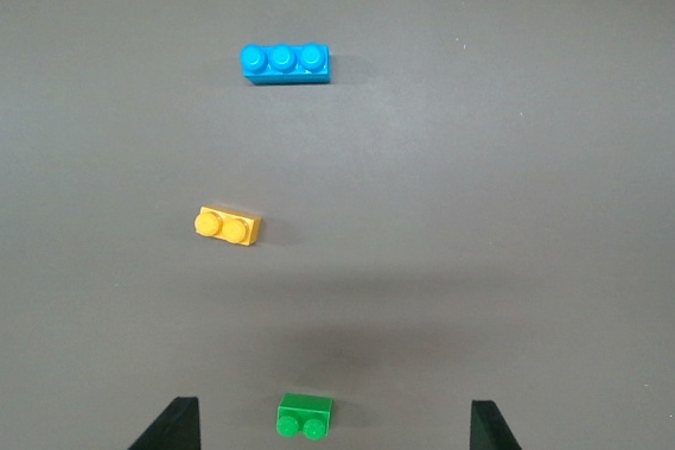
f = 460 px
(1) For a two-finger grasp, how wide is the green two-stud brick @ (305,416) in centimetres? Roughly is fine. Leave out the unit.
Solution: 7
(2) Checking: how far is the blue three-stud brick @ (286,62) from my camera right now in centimetres? Roughly is fine. Leave out the unit.
Solution: 49
(3) What's the depth to the yellow block in centimetres? Roughly is fine. Leave out the unit.
Solution: 51
(4) distance the blue three-stud brick @ (286,62) and the yellow block @ (227,226)
[centimetres] Roughly is fine. Leave out the unit.
Solution: 19
(5) How far is the green two-stud brick @ (305,416) from me, looking through this camera in centimetres? Roughly is fine. Leave out the unit.
Solution: 55
